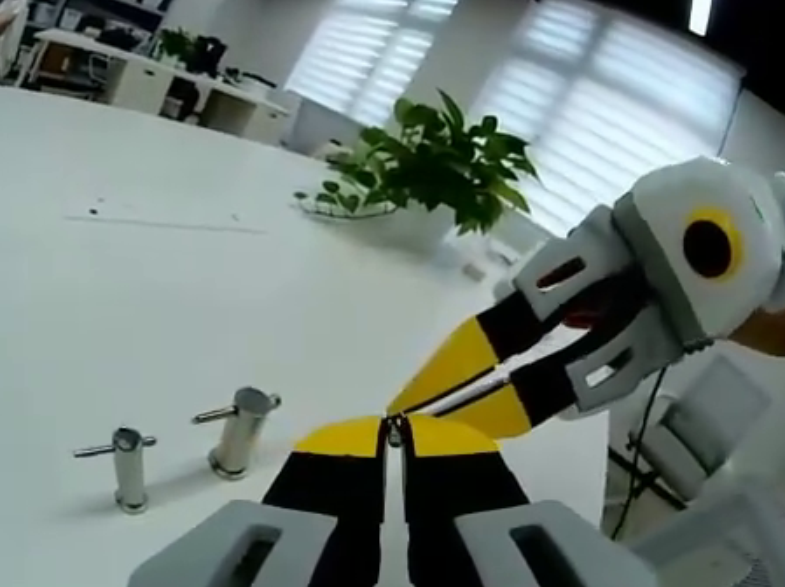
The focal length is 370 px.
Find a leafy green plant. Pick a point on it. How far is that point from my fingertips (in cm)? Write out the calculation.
Where the fingertips would meet: pixel (396, 425), depth ≈ 11.6 cm
Leafy green plant: pixel (446, 161), depth ≈ 74.9 cm
Forward = object depth − fingertip depth = 74.9 − 11.6 = 63.3 cm
Right of the fingertips ≈ 12.3 cm
Down from the fingertips ≈ -24.8 cm
Distance = √(forward² + right² + down²) = √(63.3² + 12.3² + (-24.8)²) = 69.1 cm
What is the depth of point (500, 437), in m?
0.119
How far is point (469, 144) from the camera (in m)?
0.820
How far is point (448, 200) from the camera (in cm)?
77.1
